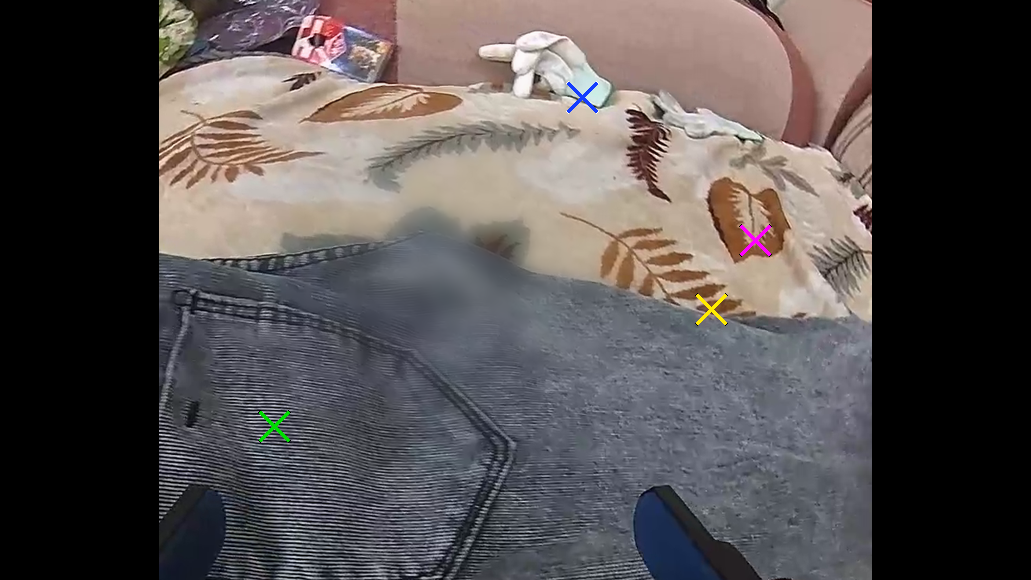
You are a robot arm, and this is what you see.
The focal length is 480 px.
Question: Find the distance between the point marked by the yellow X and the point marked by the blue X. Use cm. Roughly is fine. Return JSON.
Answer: {"result_cm": 37}

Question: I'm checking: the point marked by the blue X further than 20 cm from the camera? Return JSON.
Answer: {"result": true}

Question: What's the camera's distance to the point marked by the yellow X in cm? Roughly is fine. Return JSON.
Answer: {"result_cm": 30}

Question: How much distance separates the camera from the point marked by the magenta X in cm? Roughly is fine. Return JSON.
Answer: {"result_cm": 40}

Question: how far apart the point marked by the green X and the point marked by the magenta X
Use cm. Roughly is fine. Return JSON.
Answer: {"result_cm": 40}

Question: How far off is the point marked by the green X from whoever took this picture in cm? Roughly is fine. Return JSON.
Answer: {"result_cm": 14}

